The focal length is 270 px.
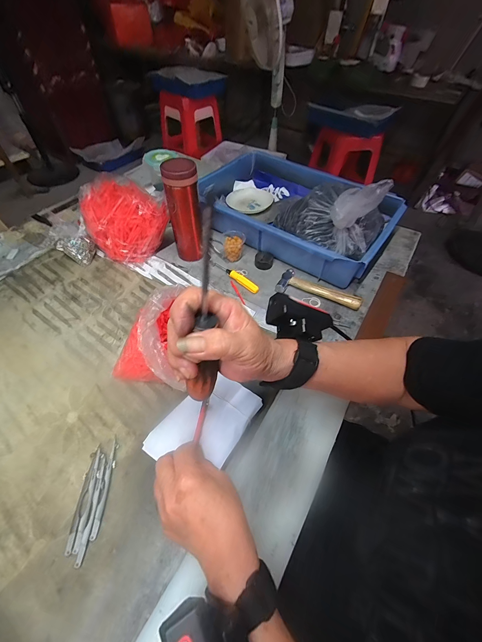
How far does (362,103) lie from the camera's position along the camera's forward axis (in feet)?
5.26

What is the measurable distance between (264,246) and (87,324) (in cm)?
37.5

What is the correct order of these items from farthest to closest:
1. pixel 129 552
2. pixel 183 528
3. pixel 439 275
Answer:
pixel 439 275 > pixel 129 552 > pixel 183 528

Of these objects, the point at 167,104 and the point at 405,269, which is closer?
the point at 405,269

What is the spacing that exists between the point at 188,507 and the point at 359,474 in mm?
183

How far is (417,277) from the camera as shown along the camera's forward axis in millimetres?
1507

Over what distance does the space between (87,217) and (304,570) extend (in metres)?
0.66

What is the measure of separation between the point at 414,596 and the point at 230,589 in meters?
0.13

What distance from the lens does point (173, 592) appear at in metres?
0.27

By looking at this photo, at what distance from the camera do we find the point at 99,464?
34.1 centimetres

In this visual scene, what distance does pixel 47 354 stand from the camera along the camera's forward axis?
440mm

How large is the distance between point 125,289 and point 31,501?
347 mm

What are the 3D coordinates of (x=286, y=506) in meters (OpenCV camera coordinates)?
(0.052, 0.214, 0.315)

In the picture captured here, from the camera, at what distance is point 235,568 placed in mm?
222

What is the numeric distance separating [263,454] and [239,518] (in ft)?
0.36

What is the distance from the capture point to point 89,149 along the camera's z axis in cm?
216.5

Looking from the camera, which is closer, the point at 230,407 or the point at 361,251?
the point at 230,407

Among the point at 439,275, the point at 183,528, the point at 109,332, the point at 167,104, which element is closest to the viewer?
the point at 183,528

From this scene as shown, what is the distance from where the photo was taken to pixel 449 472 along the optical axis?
213 millimetres

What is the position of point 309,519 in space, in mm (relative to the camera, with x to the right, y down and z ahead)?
(77, 223, 306)

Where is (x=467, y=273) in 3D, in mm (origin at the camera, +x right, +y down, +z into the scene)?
(1284, -267, 1551)

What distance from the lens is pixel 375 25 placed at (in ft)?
6.18

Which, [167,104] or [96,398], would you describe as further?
[167,104]
